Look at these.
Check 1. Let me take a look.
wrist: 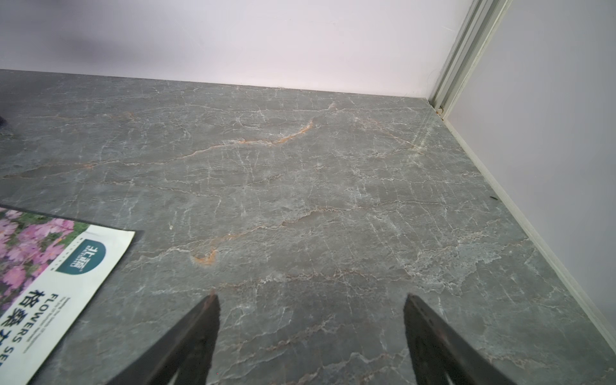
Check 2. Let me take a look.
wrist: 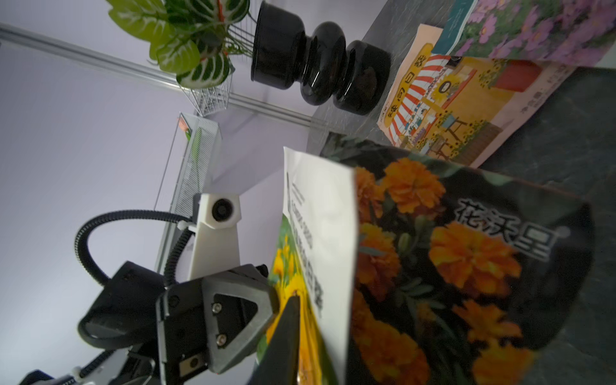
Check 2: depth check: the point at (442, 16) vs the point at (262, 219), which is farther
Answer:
The point at (262, 219)
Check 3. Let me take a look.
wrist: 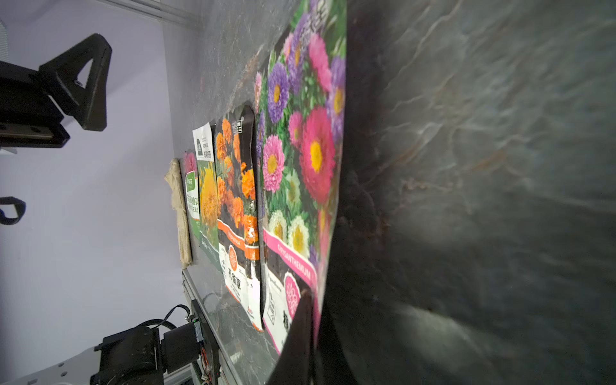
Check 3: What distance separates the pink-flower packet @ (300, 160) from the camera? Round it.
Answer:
Approx. 10 centimeters
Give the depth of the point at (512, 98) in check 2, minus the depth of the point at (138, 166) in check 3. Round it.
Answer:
-48 centimeters
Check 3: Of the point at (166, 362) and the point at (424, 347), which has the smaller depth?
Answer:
The point at (424, 347)
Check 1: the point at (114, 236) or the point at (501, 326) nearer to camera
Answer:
The point at (501, 326)
